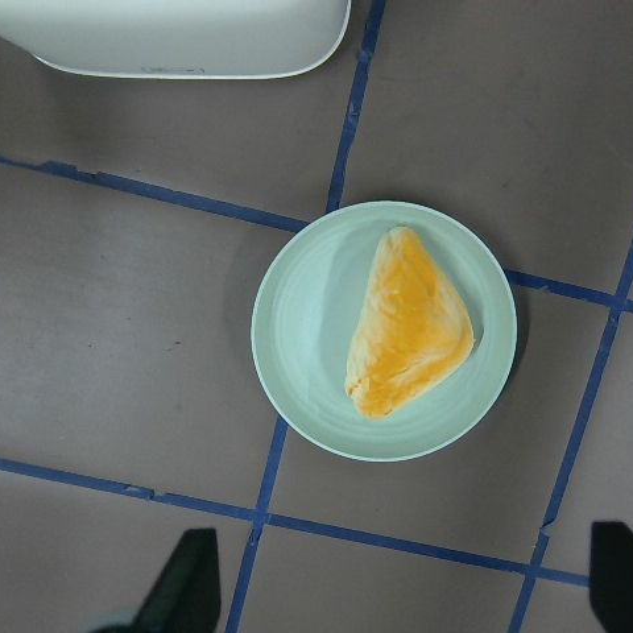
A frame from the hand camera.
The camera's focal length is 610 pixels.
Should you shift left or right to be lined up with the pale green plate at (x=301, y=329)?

Pretty sure it's left.

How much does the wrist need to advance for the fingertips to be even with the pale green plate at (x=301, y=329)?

Still 31.3cm.

